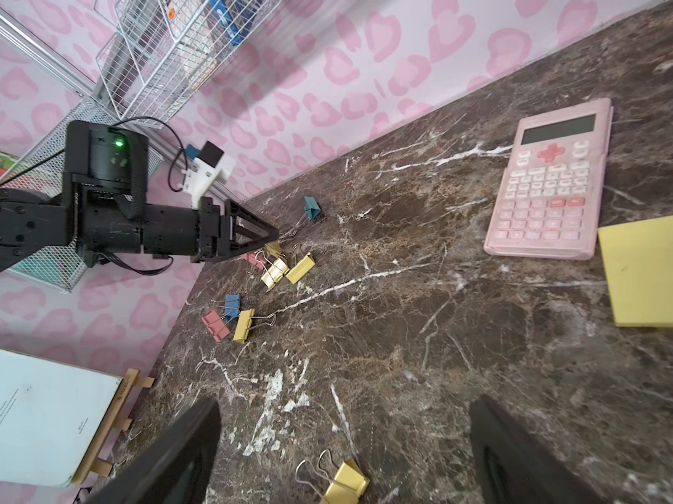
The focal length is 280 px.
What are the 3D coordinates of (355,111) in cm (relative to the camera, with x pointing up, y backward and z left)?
(25.6, -55.3, -3.7)

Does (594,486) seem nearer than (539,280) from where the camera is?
Yes

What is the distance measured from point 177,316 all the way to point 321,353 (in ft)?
1.939

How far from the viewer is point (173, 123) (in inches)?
28.53

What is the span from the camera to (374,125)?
22.19 inches

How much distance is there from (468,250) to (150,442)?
0.625 m

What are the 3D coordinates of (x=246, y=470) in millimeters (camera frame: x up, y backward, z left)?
(-252, -349, 111)

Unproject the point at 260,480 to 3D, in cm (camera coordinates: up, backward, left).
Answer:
(-24.8, -32.8, 8.8)

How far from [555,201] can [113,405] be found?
31.22 inches

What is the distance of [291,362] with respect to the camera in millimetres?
392

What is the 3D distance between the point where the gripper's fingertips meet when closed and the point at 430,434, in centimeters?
19.1

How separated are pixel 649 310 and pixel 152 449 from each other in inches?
11.08

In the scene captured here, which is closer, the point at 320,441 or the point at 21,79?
the point at 320,441

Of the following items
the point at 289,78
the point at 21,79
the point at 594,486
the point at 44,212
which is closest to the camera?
the point at 594,486

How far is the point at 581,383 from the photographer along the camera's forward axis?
0.196 meters

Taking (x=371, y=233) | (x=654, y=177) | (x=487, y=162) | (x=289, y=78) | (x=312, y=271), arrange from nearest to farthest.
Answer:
(x=654, y=177), (x=487, y=162), (x=371, y=233), (x=312, y=271), (x=289, y=78)

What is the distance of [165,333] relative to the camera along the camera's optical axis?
75.7cm

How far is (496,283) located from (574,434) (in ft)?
0.387

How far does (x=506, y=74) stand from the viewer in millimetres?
421

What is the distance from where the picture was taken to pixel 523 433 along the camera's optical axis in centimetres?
7.4

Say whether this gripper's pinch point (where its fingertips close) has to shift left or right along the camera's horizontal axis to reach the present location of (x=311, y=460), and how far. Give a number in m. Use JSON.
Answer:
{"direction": "left", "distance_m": 0.029}

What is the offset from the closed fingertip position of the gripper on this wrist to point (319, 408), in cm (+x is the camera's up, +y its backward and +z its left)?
(-11.8, -23.0, 2.2)

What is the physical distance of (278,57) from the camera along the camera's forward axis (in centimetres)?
51.2

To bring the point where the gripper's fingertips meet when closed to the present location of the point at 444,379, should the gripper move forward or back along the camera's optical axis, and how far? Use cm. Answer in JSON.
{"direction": "forward", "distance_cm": 16.0}

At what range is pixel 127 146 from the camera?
11.80 inches

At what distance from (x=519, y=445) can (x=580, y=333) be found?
0.644 ft
